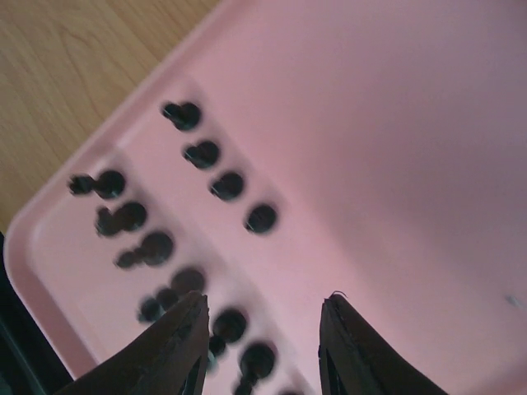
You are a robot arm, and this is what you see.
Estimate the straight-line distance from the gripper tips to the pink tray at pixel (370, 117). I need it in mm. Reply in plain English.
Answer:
Straight-line range from the fingertips to the pink tray at pixel (370, 117): 104 millimetres.
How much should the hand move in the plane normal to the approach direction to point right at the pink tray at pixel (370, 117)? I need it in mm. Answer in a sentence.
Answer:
To center the pink tray at pixel (370, 117) on the tool axis, the gripper moves 48 millimetres to the right and 40 millimetres up.
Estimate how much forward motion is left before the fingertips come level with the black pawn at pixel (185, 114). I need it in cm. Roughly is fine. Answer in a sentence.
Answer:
Measured along the approach axis, the fingertips are short of the black pawn at pixel (185, 114) by 9 centimetres.
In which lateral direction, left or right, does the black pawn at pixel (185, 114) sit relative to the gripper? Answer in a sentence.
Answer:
From the hand's current position, the black pawn at pixel (185, 114) is to the left.
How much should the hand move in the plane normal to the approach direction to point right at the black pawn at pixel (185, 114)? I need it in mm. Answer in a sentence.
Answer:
The sideways and vertical offset from the gripper's axis to the black pawn at pixel (185, 114) is 42 millimetres to the left and 39 millimetres up.
